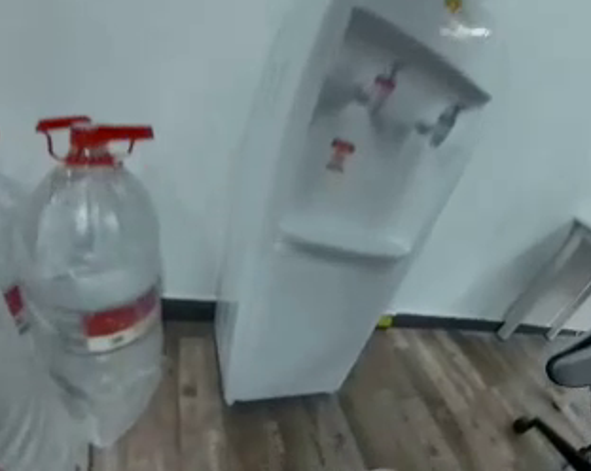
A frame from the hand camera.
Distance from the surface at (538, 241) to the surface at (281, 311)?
about 118.2 cm
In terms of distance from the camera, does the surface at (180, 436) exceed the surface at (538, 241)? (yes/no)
no
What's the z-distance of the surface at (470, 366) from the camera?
about 93.8 cm
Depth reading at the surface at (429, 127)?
about 39.9 cm
